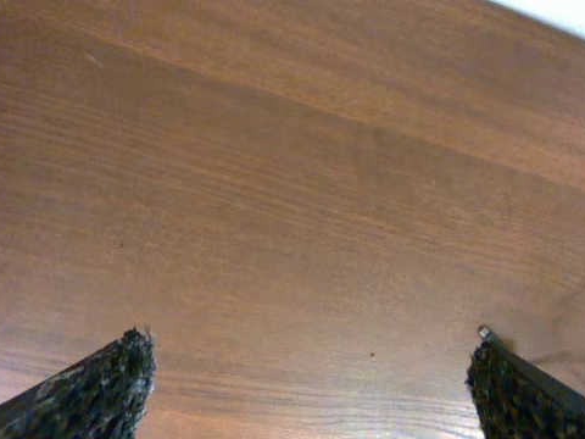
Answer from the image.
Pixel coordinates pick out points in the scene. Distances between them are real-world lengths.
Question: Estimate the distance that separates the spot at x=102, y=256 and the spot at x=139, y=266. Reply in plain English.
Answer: Roughly 0.029 m.

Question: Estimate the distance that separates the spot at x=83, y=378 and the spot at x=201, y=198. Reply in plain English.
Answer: Roughly 0.271 m.

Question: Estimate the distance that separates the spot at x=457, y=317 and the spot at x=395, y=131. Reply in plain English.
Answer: Roughly 0.186 m.

